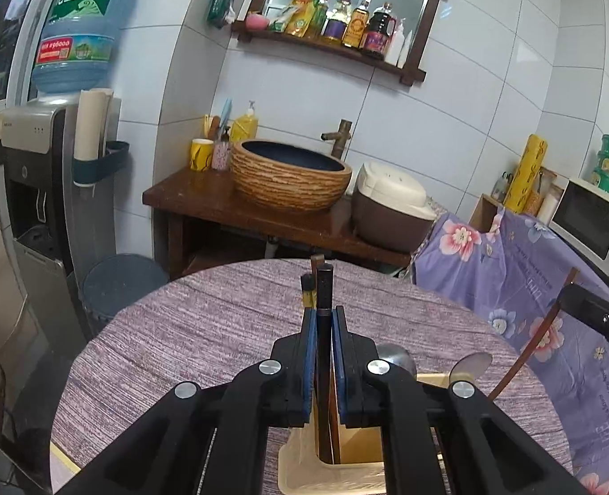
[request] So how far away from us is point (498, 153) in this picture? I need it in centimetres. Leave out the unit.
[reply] 99.3
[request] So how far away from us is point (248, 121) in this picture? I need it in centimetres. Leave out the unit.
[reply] 93.6
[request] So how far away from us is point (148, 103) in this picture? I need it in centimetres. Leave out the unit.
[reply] 60.3
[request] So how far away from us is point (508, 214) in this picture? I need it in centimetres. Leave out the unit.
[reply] 89.1
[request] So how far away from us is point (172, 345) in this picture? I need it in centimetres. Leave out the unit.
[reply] 30.9
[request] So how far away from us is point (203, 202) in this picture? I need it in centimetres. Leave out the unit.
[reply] 70.1
